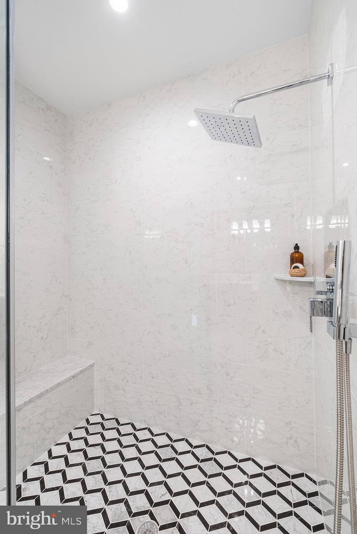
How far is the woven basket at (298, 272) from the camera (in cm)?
131.0
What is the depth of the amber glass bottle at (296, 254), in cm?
133.5
